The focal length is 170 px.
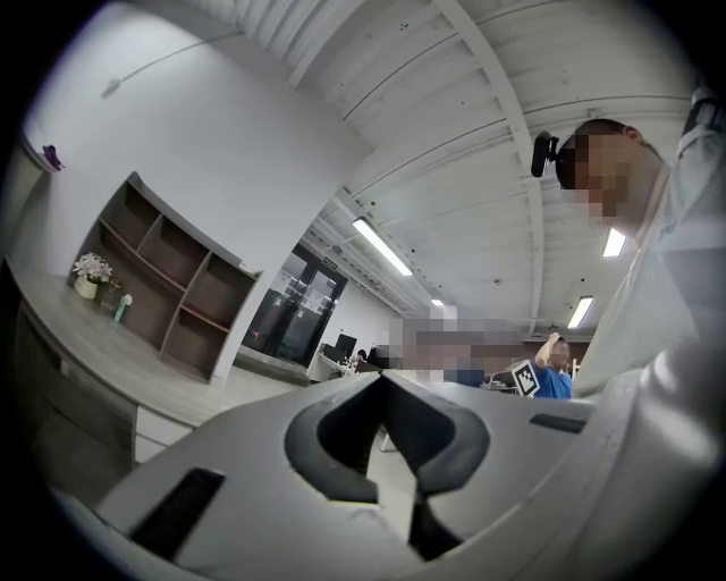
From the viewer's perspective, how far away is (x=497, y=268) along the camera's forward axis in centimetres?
229.8

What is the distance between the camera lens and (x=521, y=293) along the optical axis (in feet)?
8.321

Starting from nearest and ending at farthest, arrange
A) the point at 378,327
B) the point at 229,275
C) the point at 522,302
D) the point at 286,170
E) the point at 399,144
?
the point at 229,275, the point at 286,170, the point at 399,144, the point at 522,302, the point at 378,327

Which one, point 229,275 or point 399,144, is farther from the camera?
point 399,144

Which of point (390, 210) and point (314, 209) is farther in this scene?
point (390, 210)

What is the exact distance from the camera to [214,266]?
26.82 inches

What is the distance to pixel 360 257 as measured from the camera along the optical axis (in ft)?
10.881

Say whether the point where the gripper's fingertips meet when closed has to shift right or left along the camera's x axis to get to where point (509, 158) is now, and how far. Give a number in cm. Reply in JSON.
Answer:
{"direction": "right", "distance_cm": 118.0}

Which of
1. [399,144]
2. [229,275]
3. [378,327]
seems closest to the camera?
[229,275]

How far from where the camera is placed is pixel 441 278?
125.80 inches

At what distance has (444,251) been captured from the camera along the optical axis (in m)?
2.490

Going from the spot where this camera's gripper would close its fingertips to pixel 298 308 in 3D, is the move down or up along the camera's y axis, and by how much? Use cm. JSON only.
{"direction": "down", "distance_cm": 43.2}

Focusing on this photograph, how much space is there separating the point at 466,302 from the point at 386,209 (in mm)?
2853

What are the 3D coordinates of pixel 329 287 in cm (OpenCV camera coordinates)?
(-102.6, 2.4, 418.2)

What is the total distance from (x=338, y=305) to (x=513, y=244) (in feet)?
12.448

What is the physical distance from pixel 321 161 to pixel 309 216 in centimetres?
48.1

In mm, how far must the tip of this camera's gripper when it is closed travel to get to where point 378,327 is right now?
5046

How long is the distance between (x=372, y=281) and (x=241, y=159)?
397.9 centimetres

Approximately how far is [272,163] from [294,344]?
359.1 cm

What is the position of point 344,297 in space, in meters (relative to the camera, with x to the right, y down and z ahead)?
(-0.689, 0.293, 4.410)

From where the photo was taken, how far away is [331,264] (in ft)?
13.574

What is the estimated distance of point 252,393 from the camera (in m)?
2.029

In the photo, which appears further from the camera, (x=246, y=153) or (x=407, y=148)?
(x=407, y=148)

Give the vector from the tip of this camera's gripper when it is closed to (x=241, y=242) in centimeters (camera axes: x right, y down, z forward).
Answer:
(-71.1, -29.5, 67.1)

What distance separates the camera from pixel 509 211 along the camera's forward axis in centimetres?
145.2

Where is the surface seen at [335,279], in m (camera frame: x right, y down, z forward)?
(-0.903, -0.179, 4.284)

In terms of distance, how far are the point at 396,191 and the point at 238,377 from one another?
3591 mm
